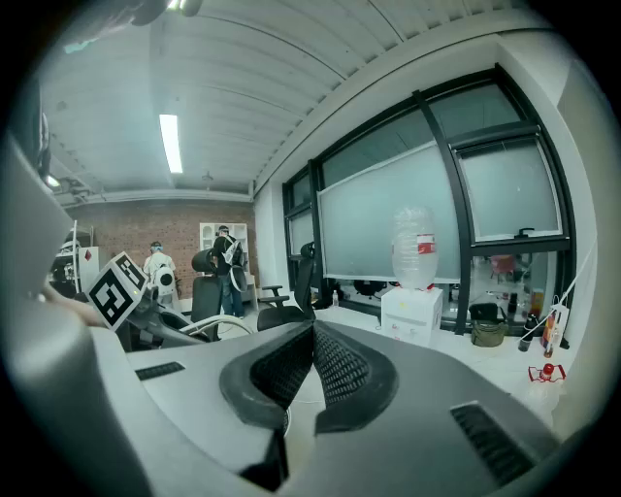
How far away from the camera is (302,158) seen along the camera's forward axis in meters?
2.139

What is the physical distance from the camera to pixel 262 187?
312.3 cm

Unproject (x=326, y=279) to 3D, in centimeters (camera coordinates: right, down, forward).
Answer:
(18.4, 44.9, 213.6)

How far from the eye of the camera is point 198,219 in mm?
2775

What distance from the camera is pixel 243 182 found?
3.115 metres

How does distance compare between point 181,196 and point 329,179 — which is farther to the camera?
point 181,196

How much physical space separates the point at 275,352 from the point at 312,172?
7.951 ft

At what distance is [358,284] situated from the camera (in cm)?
180.3

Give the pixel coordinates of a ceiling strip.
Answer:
(172, 143)

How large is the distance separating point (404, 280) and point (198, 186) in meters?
4.054

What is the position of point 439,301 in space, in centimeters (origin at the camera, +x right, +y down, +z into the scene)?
(67.4, 28.4, 62.6)

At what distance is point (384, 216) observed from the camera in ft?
4.598

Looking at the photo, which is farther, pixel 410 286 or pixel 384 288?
pixel 384 288

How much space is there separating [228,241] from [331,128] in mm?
2280

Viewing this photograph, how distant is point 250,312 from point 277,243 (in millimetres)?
1519

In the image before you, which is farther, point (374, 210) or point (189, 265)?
point (189, 265)

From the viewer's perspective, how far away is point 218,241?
7.408ft

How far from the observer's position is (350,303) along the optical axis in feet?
5.891
